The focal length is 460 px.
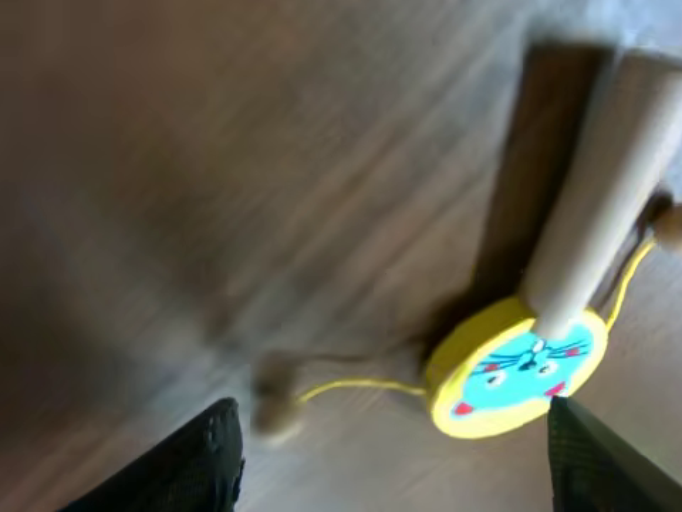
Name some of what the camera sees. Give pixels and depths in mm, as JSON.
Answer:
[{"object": "drum", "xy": [520, 367], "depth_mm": 109}, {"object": "wooden handle", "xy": [586, 184], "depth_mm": 84}]

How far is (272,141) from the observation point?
0.257 feet

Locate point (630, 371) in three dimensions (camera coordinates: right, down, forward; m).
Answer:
(0.096, 0.039, 0.145)

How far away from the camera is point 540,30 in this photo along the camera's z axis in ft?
0.25

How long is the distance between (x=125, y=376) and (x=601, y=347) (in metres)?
0.11

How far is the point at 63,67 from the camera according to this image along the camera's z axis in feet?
0.22

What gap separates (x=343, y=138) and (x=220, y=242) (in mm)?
29

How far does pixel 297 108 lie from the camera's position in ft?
0.25

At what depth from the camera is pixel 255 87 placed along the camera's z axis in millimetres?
73

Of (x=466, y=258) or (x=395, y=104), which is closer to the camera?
(x=395, y=104)

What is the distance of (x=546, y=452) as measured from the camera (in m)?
0.16

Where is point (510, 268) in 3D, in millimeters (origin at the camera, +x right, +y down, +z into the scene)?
(40, 3, 106)

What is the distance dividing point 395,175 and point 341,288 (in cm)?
2.7

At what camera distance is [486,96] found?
8.1 centimetres

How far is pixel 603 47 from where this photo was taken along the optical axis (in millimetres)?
80

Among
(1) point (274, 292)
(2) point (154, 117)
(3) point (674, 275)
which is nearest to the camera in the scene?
(2) point (154, 117)

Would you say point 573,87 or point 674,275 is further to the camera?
point 674,275

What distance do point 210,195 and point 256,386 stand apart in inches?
1.97
